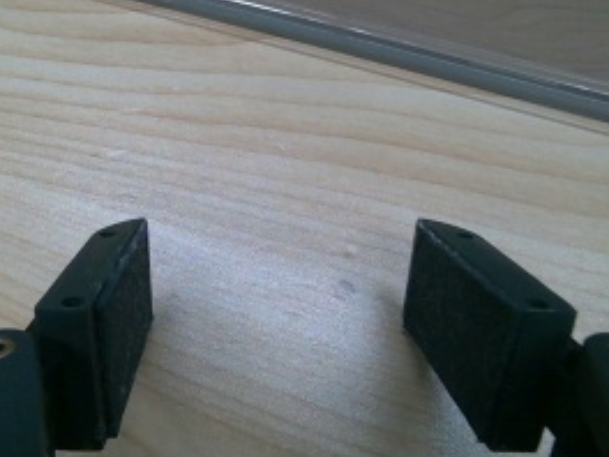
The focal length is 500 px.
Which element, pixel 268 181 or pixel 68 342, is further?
pixel 268 181

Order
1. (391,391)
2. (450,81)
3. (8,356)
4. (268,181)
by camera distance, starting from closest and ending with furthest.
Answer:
1. (8,356)
2. (391,391)
3. (268,181)
4. (450,81)

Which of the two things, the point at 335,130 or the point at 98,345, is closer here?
the point at 98,345

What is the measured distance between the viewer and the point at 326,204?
0.12 metres

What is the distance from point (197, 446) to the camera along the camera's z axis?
9.2 centimetres

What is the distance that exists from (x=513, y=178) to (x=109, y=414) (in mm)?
109

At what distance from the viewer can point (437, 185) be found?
129 millimetres

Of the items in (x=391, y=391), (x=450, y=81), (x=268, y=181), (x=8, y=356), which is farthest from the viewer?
(x=450, y=81)

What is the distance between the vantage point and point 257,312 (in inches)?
4.22

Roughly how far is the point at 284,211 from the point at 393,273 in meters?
0.03

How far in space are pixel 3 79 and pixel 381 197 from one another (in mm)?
111

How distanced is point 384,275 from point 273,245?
26mm

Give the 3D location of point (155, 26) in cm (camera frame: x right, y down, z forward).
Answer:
(-4.6, -6.2, 15.1)

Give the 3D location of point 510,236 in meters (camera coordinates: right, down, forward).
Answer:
(0.047, 0.002, 0.124)

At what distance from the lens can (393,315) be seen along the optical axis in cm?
11.0

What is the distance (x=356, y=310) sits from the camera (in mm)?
110

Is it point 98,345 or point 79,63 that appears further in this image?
point 79,63

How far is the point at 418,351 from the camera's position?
10.7 centimetres

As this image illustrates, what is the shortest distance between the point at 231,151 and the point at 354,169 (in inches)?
1.24

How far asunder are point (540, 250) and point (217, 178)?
0.08 meters

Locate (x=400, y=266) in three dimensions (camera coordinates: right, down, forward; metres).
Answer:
(0.021, 0.009, 0.117)

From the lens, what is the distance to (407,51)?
0.15 m

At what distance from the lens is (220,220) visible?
11.8 centimetres
